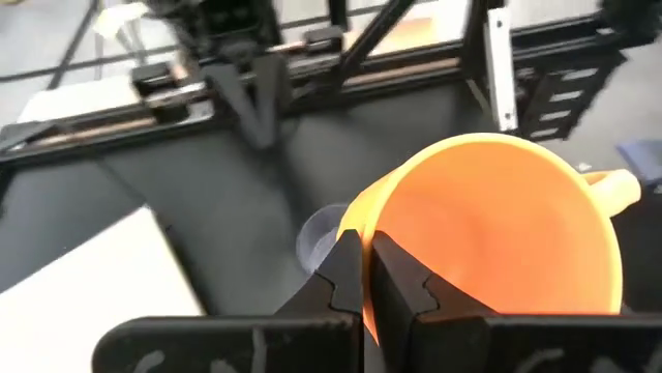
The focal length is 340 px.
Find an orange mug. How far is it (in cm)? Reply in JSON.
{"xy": [486, 206], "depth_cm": 14.4}
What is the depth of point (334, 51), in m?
0.302
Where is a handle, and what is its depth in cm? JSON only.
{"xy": [614, 185], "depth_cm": 12.7}
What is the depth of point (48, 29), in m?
2.540
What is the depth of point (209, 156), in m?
0.468
